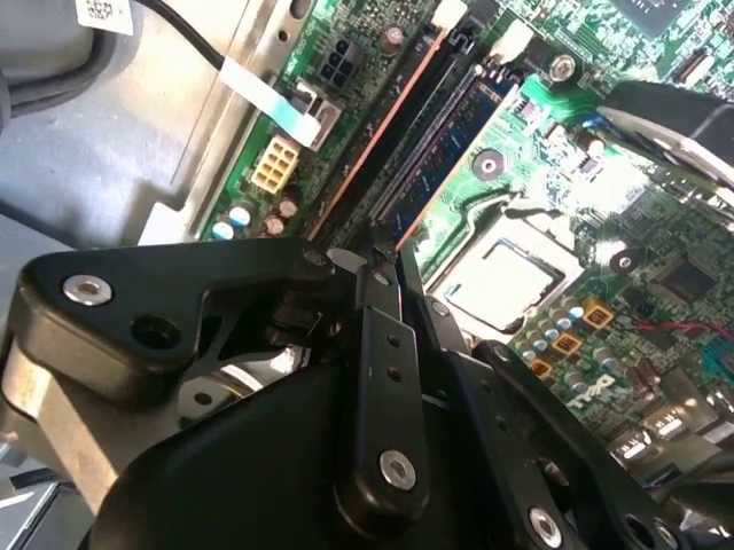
| the surface at (x=33, y=503) range from camera | 16.1 cm |
| the surface at (x=33, y=503) / the surface at (x=129, y=339) distance | 14.5 cm |
| nearer the camera, the surface at (x=350, y=25) or the surface at (x=31, y=117) | the surface at (x=350, y=25) |
| the surface at (x=190, y=348) range from camera | 7.1 cm |
| the surface at (x=129, y=339) distance to camera | 6.6 cm |
| farther from lens, the surface at (x=451, y=434) or the surface at (x=137, y=186) | the surface at (x=137, y=186) |
